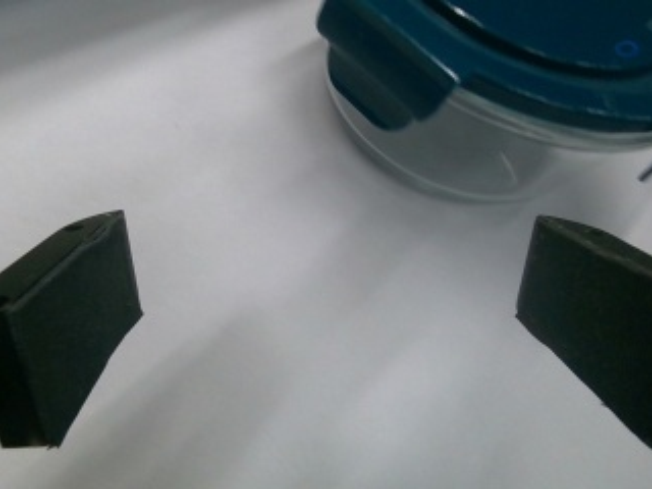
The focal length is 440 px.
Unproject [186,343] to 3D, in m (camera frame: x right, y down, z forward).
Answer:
(-0.043, 0.030, 0.133)

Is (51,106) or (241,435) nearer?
(241,435)

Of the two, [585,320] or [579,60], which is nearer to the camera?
[585,320]

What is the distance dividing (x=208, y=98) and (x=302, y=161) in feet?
0.162

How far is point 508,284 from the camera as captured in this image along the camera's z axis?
0.175 m

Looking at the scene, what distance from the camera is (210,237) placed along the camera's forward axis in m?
0.153

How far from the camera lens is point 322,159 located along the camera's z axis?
0.183 meters

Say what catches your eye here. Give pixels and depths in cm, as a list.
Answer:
- container (518,92): 12.3 cm

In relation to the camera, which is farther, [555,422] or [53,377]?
[555,422]

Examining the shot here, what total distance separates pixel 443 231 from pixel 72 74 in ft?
0.538

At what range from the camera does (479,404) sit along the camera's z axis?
14.7 cm

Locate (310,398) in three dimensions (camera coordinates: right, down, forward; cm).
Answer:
(-0.5, 4.7, 13.4)

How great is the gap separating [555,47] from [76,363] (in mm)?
147

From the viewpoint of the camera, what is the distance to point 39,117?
16.0 cm

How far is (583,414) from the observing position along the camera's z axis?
15.5 cm

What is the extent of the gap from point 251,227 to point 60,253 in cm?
8.9

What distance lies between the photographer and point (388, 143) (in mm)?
196

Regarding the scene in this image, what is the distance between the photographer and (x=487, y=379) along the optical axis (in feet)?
0.500
